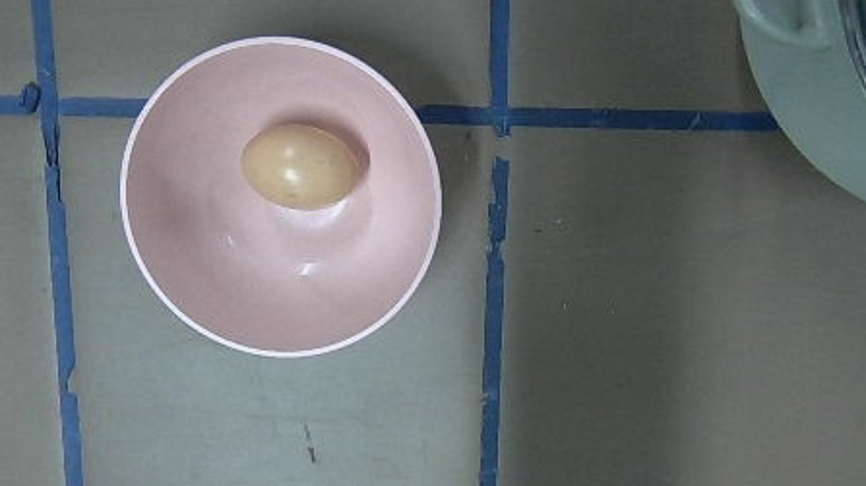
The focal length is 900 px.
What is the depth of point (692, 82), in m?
0.47
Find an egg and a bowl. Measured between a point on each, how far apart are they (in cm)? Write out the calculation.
Egg: at (299, 165), depth ~ 44.8 cm
Bowl: at (208, 264), depth ~ 46.7 cm
Offset in the image plane ~ 7.0 cm
Depth offset = 46.7 - 44.8 = 1.9 cm
Distance = sqrt(offset in the image plane**2 + depth offset**2) = sqrt(7.0**2 + 1.9**2) = 7.3 cm
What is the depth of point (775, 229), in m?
0.49
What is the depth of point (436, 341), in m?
0.50
